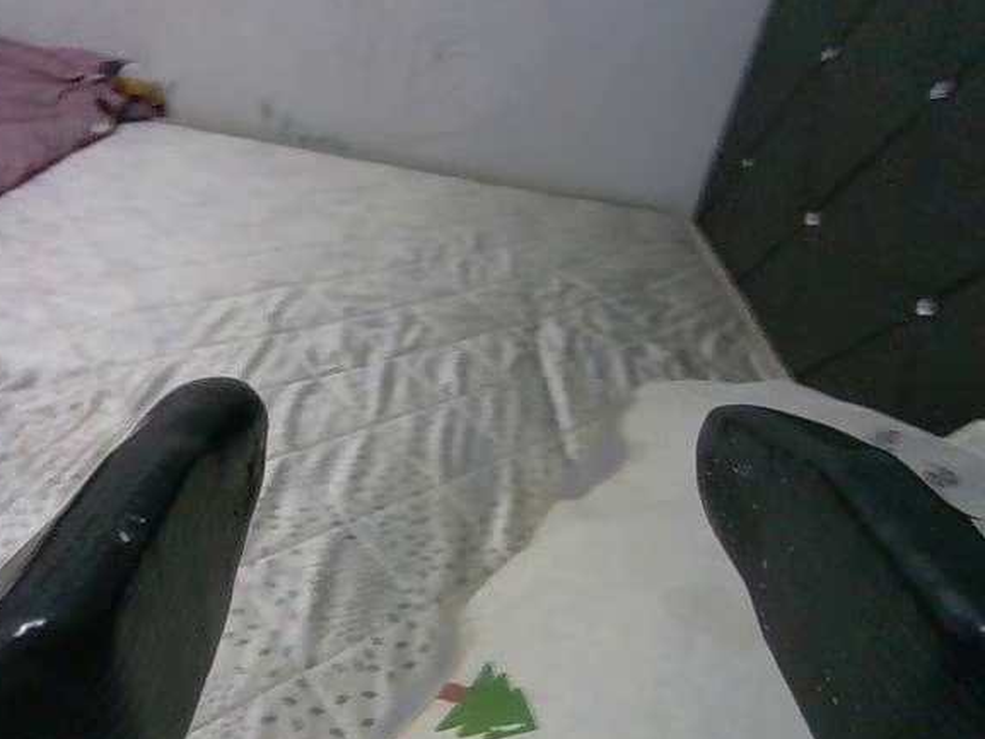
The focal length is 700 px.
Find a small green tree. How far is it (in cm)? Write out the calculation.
Position in the image: (494, 710)
Endpoints: (447, 714), (521, 694)
Size in pixels = sqrt((521 - 447)^2 + (714 - 694)^2) = 77 px
Real size: about 3.7 cm
Distance = focal length * real size / size in pixels = 700 * 3.7 / 77 = 33.6 cm
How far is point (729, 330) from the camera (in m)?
0.932
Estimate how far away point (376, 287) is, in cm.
88.7
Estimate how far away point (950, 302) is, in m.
0.616
